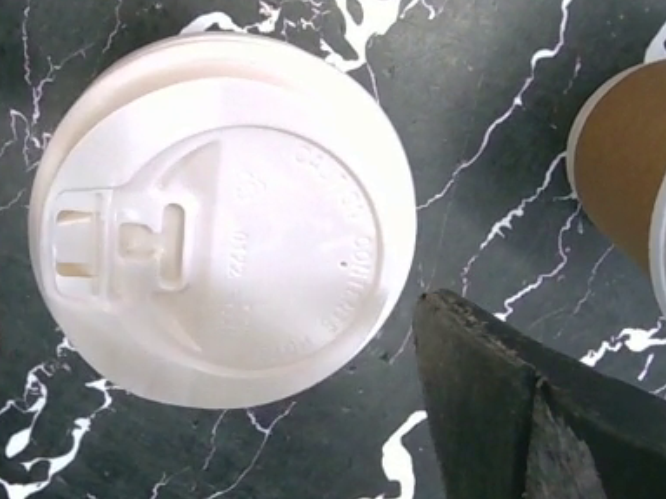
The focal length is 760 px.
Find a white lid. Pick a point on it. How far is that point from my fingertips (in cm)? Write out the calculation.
Where the fingertips would meet: at (199, 304), depth ≈ 14.9 cm
White lid: at (225, 214), depth ≈ 15.8 cm
Forward = object depth - fingertip depth = 15.8 - 14.9 = 0.9 cm
Right of the fingertips ≈ 0.5 cm
Down from the fingertips ≈ -1.8 cm
Total distance = √(forward² + right² + down²) = √(0.9² + 0.5² + (-1.8)²) = 2.1 cm
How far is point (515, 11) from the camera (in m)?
0.250
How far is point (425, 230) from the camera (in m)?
0.271
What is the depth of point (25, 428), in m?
0.293
